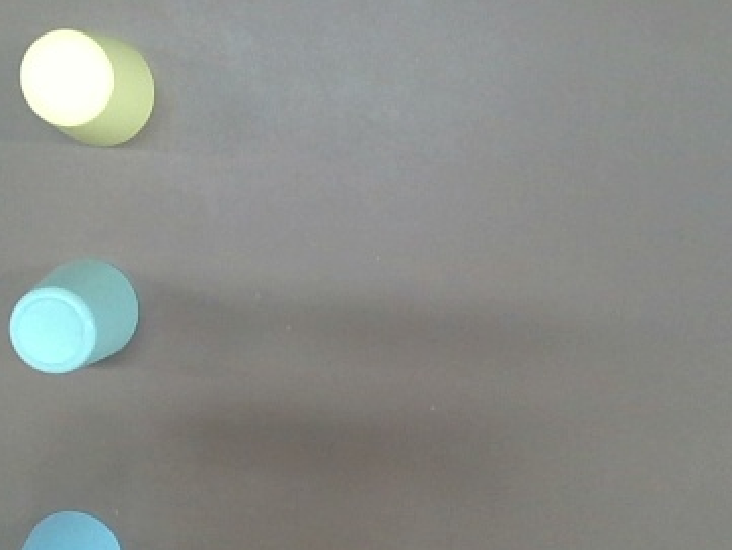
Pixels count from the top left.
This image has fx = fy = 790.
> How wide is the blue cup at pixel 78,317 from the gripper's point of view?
67 mm.
